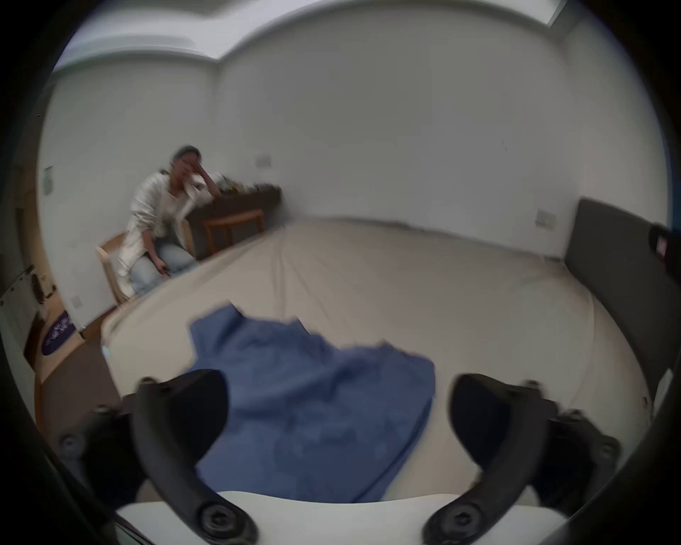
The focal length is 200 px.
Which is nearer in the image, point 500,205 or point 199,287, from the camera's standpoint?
point 199,287

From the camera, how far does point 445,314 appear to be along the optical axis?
0.500m

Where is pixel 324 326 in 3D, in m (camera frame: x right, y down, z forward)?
(-0.038, 0.126, 0.471)

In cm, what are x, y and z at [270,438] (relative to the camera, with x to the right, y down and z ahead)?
(-10.7, 24.8, 22.6)

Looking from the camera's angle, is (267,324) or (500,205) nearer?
(267,324)

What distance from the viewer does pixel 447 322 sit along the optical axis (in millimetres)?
474

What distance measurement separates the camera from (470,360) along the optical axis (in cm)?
35.9

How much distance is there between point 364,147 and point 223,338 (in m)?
1.324

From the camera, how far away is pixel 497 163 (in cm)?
86.7

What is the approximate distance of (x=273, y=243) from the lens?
3.256ft

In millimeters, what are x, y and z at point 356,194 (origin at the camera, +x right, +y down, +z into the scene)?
(112, -553, 1336)

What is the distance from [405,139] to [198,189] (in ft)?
4.467

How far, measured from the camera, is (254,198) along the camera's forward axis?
133.6 centimetres

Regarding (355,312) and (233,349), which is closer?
(233,349)

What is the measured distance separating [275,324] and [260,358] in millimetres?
99

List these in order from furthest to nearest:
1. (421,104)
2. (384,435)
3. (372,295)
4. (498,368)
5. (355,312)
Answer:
1. (421,104)
2. (372,295)
3. (355,312)
4. (498,368)
5. (384,435)

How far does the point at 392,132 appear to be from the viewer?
1.057 m

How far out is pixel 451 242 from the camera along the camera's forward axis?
1.058 metres

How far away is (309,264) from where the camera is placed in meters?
0.770

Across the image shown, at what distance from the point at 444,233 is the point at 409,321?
37.82 inches

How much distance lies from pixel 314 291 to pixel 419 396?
16.24 inches

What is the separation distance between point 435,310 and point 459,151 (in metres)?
1.049

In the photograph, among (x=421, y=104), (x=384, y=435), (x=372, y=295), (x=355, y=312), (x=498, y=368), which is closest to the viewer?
(x=384, y=435)
